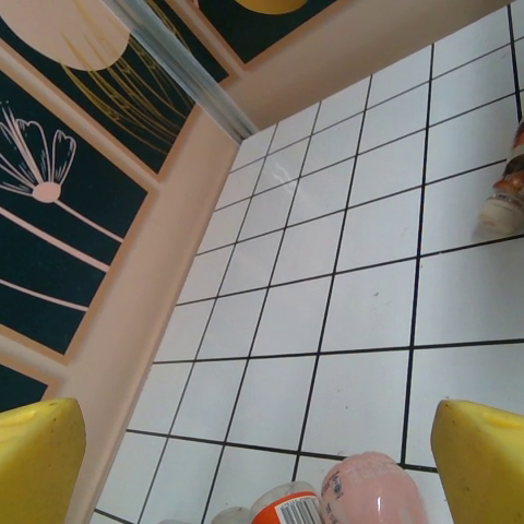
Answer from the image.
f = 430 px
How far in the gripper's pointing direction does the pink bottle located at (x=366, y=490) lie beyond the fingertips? Close to 11.3cm.
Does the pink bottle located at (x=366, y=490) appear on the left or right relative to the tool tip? Pretty sure it's right.
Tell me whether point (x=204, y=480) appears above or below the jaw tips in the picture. In the picture, point (x=204, y=480) is below the jaw tips.
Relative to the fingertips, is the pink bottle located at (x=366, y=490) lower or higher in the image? In the image, the pink bottle located at (x=366, y=490) appears lower than the fingertips.
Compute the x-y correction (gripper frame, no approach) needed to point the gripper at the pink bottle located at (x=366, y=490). It's 7.1cm to the right and 17.9cm down.
